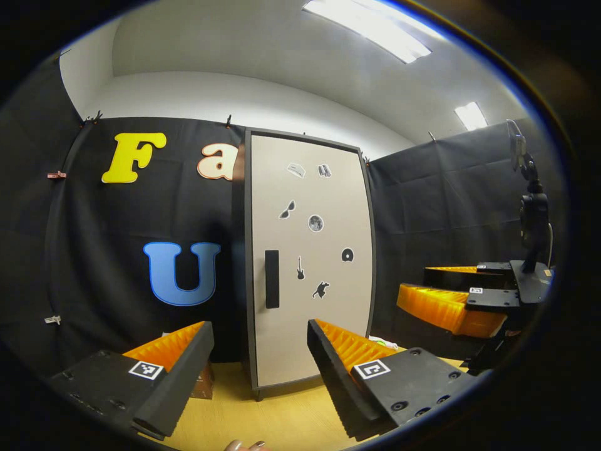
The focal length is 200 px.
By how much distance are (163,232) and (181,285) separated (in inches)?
10.35

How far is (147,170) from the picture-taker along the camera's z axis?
0.660 metres

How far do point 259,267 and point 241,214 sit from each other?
0.523 ft

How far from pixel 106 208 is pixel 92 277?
34.1 centimetres

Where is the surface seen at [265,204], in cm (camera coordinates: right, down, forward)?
(-8.1, -5.6, 46.2)

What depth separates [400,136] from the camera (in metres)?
2.491

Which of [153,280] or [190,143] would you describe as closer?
[153,280]

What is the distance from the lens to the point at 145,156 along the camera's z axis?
656mm

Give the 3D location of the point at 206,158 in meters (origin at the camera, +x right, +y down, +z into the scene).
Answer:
(-0.443, -0.376, 0.847)

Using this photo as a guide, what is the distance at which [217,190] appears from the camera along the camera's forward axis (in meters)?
0.852

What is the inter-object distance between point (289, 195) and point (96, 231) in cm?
77.7

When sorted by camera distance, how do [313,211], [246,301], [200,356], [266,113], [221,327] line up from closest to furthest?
[200,356] → [246,301] → [313,211] → [221,327] → [266,113]

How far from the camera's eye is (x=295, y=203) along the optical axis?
1.620ft

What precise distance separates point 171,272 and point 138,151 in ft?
2.155

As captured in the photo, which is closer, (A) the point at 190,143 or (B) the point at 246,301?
(B) the point at 246,301

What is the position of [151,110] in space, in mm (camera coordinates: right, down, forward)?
(-809, -788, 739)

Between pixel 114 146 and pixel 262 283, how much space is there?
0.964 m

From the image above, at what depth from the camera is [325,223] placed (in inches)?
20.44

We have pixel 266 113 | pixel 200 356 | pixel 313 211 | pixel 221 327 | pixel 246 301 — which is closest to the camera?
pixel 200 356

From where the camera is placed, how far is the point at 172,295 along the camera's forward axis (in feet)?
2.129

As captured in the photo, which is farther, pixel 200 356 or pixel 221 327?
pixel 221 327

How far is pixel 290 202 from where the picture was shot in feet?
1.603

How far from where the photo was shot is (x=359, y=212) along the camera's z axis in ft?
1.890
